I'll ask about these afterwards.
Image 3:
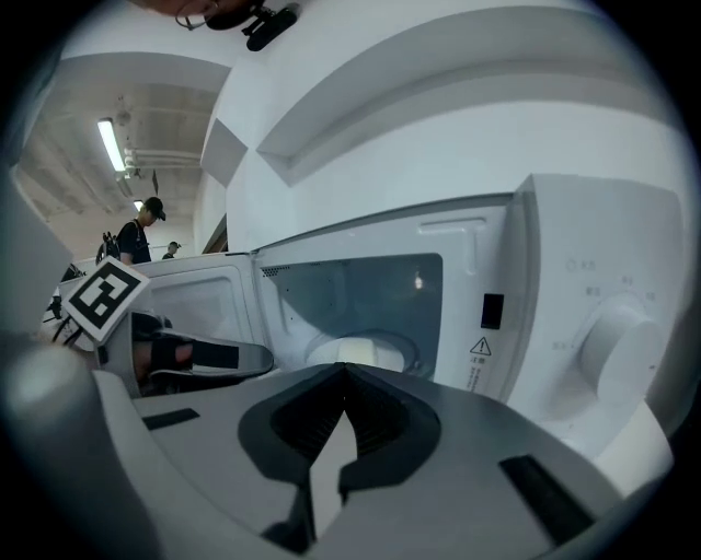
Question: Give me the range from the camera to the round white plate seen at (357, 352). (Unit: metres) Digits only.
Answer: 0.226

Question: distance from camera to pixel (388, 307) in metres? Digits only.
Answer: 0.390

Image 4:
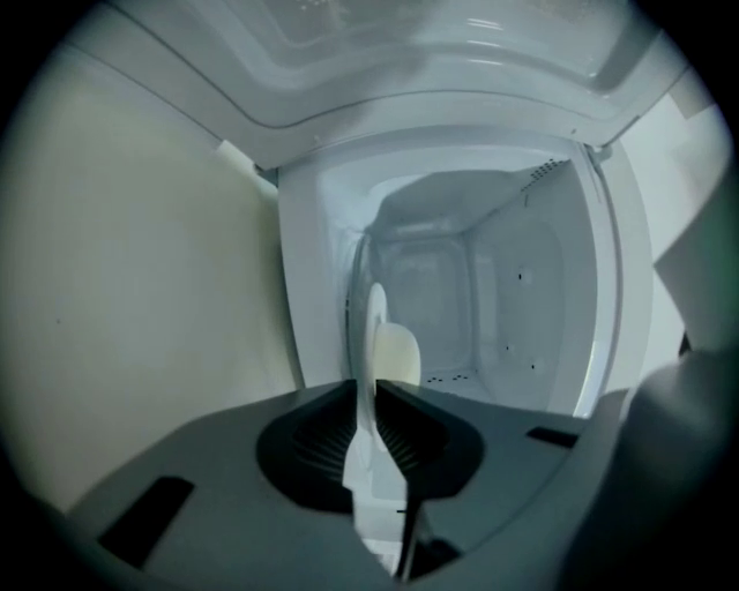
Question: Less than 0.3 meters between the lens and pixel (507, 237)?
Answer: Yes

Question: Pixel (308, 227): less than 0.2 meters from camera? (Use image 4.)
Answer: Yes

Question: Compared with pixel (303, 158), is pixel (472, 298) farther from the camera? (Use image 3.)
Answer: No

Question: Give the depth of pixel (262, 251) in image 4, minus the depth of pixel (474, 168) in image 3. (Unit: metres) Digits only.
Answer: -0.153

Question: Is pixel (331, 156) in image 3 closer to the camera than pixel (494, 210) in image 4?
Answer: No

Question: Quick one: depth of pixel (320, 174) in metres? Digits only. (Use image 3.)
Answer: 0.528

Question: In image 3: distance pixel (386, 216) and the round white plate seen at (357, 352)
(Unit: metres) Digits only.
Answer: 0.189

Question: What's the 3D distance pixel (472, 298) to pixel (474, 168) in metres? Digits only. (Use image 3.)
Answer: 0.358

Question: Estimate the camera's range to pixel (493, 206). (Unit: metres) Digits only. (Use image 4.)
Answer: 0.176

